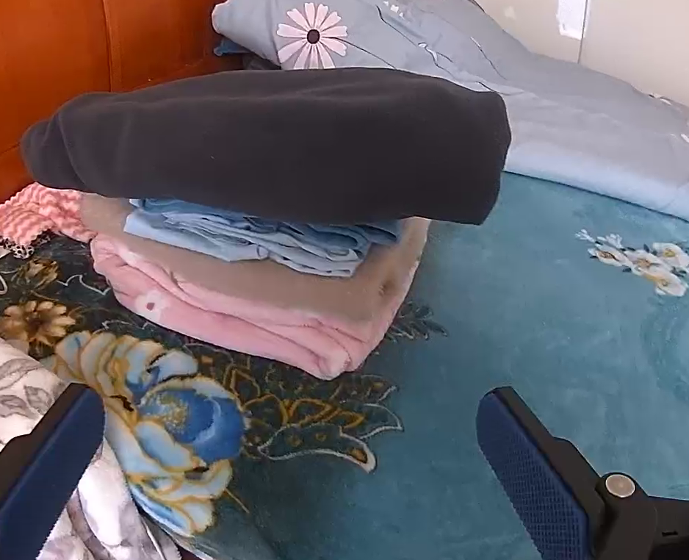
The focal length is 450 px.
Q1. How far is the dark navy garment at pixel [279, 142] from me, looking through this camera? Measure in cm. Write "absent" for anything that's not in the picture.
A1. Measured from the camera, the dark navy garment at pixel [279, 142] is 27.4 cm away.

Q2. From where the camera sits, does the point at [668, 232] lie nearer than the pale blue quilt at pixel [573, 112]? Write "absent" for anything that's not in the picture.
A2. Yep

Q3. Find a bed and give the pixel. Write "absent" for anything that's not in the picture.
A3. [536, 325]

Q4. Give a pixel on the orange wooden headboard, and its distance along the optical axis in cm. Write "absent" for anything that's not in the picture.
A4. [22, 17], 39.3 cm

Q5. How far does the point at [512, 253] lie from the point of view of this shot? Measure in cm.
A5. The depth at the point at [512, 253] is 54.1 cm.

